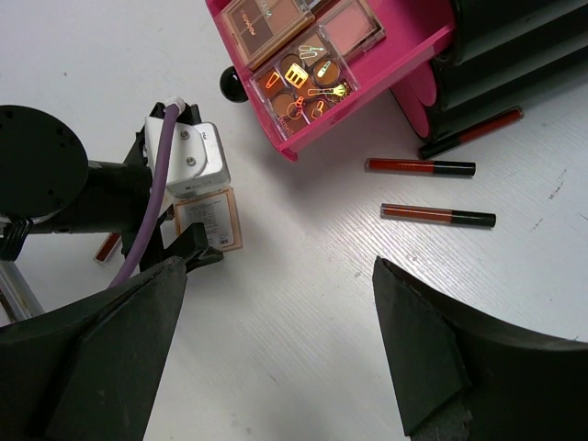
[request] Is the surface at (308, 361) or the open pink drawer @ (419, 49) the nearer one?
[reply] The open pink drawer @ (419, 49) is closer to the camera.
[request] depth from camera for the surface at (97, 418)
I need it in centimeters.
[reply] About 8.3 cm.
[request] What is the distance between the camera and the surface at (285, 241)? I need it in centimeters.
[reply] Maybe 37.7 cm.
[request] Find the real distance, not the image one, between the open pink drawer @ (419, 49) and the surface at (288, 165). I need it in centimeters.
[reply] Roughly 19.8 cm in a straight line.
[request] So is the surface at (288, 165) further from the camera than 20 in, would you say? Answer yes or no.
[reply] no
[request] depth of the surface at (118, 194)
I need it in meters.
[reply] Maybe 0.266 m.
